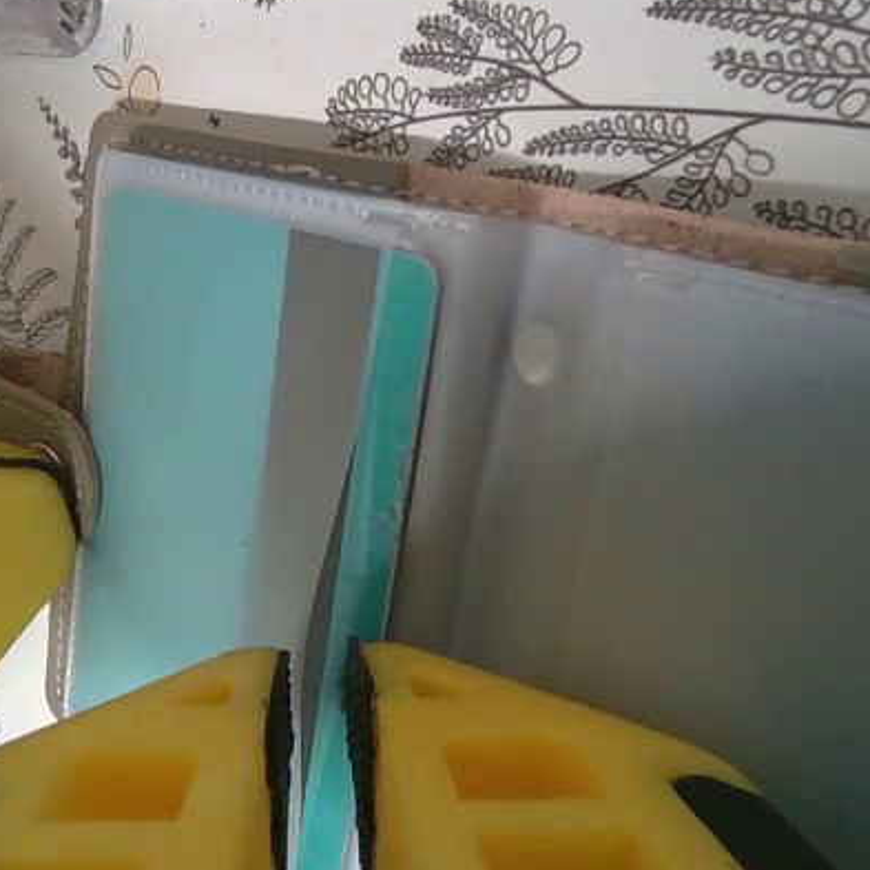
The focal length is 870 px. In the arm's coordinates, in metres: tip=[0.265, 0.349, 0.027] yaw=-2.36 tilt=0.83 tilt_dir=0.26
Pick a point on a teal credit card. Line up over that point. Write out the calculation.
Teal credit card: at (193, 379)
Spot straight below the gripper: (327, 682)
Offset right in the image: about -0.021 m
Offset up in the image: about 0.032 m
Image right, in the arm's axes = (cos(yaw), sin(yaw)) = (cos(-2.36), sin(-2.36)) = (-0.710, -0.704)
Image up, in the arm's axes = (-sin(yaw), cos(yaw)) = (0.704, -0.710)
Move = offset right * image right + offset up * image up = -0.021 * (-0.710, -0.704) + 0.032 * (0.704, -0.710) = (0.037, -0.008) m
Target = tip + move = (0.265, 0.349) + (0.037, -0.008) = (0.302, 0.341) m
Length of the move = sqrt(0.037^2 + (-0.008)^2) = 0.038 m
Lined up before moving (within 0.02 m)? 0.038 >= 0.02, so no
